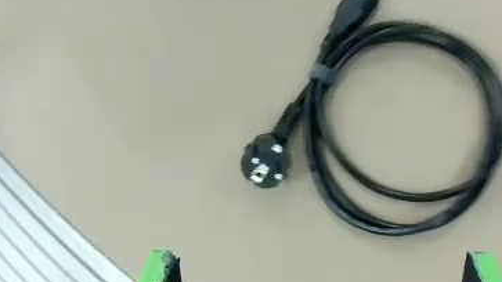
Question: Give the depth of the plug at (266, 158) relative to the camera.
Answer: Somewhere near 34.9 cm.

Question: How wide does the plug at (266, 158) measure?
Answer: Approximately 3.5 cm.

